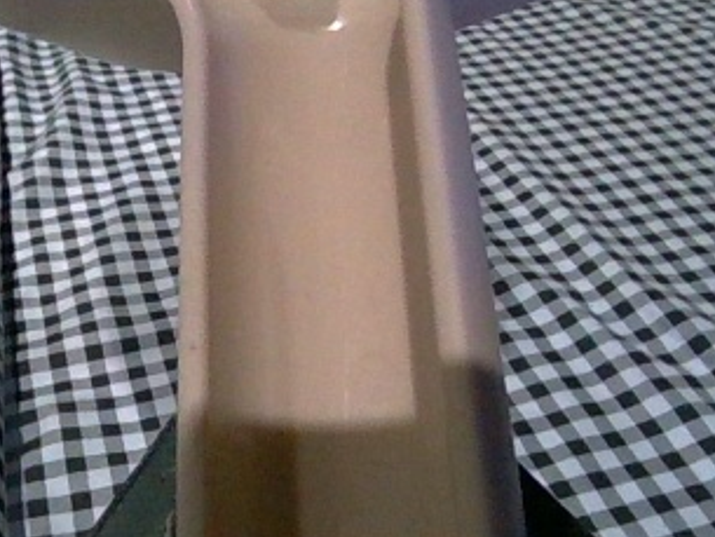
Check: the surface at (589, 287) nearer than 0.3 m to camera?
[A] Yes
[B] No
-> B
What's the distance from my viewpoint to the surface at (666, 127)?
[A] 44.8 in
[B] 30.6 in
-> B
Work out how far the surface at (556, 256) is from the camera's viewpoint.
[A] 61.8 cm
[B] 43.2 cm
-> A
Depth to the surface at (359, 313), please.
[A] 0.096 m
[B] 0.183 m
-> A
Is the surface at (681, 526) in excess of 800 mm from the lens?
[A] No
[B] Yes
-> A
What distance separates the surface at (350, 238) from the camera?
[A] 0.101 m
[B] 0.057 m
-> A
